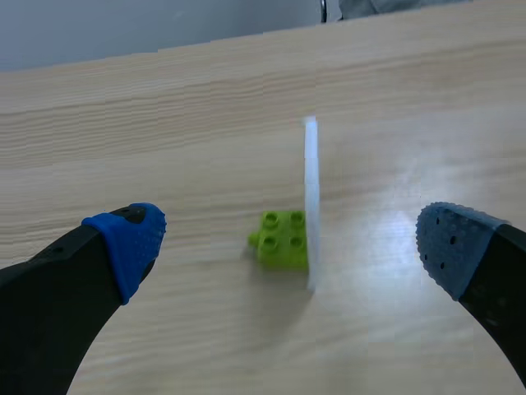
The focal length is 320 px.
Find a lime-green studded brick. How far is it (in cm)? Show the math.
Pixel: (280, 240)
Edges: (277, 212), (279, 269)
Apparent span = √((279 − 277)² + (269 − 212)²) = 57 px
Physical span ≈ 3.8 cm
Distance = focal length × physical span ÷ apparent span = 320 × 3.8 ÷ 57 = 21.3 cm
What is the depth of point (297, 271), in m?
0.21
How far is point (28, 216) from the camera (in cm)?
26.9
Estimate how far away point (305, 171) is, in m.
0.25
